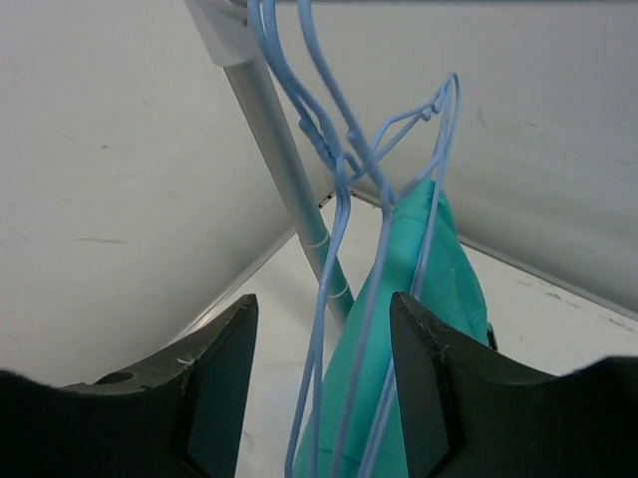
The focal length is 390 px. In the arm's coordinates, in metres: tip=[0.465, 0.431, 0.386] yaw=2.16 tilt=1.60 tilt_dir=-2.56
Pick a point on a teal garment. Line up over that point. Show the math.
Teal garment: pixel (453, 296)
Where the gripper would land: (372, 414)
Offset right in the image ≈ 0.069 m
Offset up in the image ≈ 0.104 m
Image right, in the arm's axes = (cos(yaw), sin(yaw)) = (cos(2.16), sin(2.16)) = (-0.556, 0.831)
Image up, in the arm's axes = (-sin(yaw), cos(yaw)) = (-0.831, -0.556)
Move = offset right × image right + offset up × image up = 0.069 × (-0.556, 0.831) + 0.104 × (-0.831, -0.556) = (-0.125, 0.000) m
New position = tip + move = (0.465, 0.431) + (-0.125, 0.000) = (0.340, 0.431) m
Length of the move = √((-0.125)² + 0.000²) = 0.125 m
Lined up already (within 0.02 m)? 0.125 ≥ 0.02, so no
